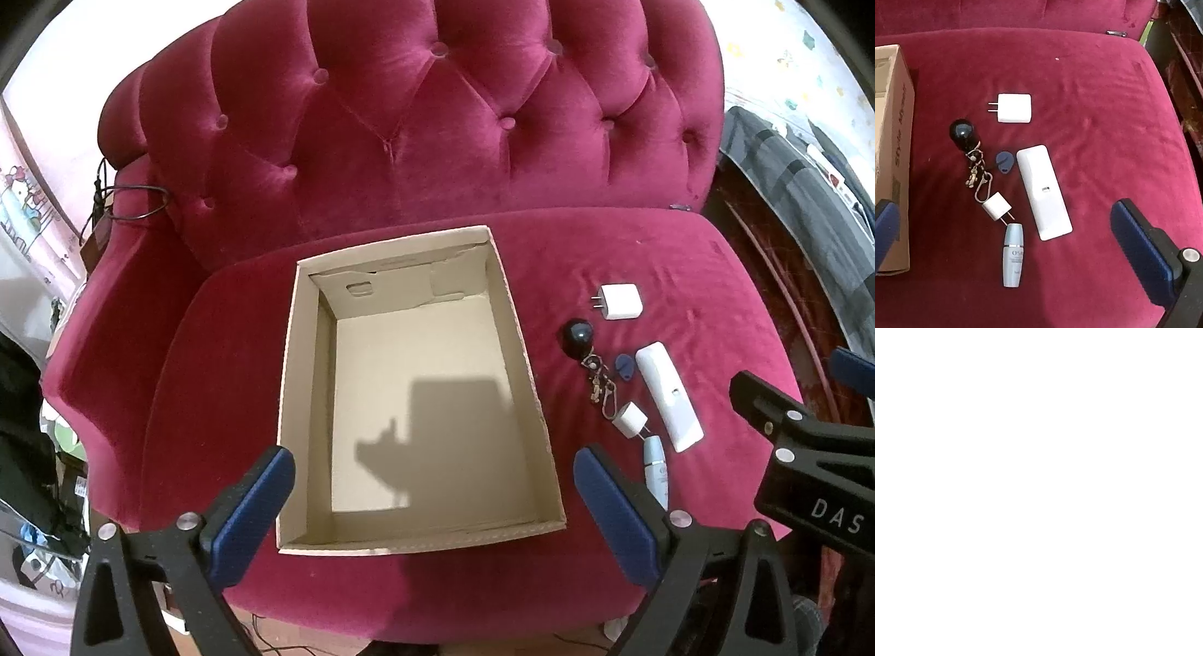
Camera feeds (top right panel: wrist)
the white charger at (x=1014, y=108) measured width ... 5.3 centimeters
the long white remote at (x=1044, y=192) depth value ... 34.5 centimeters
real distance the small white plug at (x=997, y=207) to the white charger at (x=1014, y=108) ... 14.8 centimeters
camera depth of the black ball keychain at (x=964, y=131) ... 35.2 centimeters
